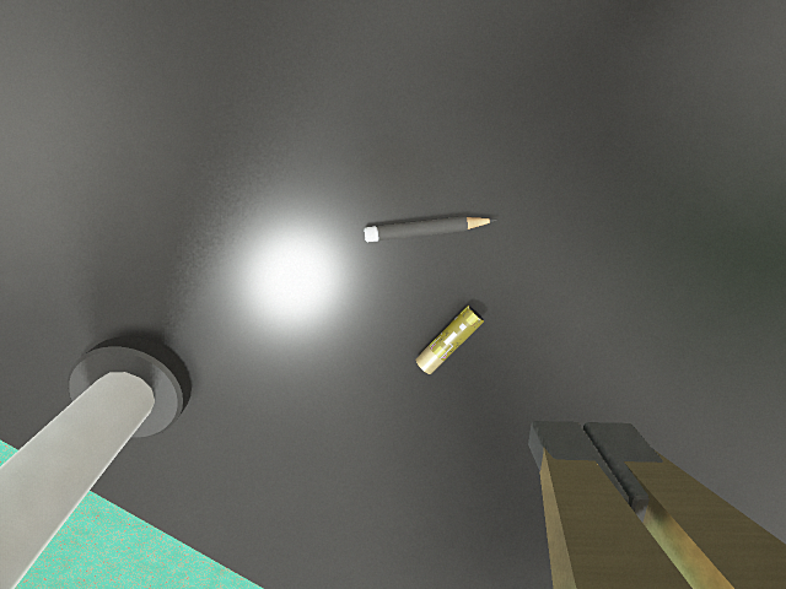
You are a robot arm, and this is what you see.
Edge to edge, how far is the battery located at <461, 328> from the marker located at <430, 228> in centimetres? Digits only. 6
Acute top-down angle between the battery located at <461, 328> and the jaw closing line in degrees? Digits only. 50
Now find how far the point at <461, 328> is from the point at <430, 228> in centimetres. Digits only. 9
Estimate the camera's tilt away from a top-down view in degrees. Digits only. 22
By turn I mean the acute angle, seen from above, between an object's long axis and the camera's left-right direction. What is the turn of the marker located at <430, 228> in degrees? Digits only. 6
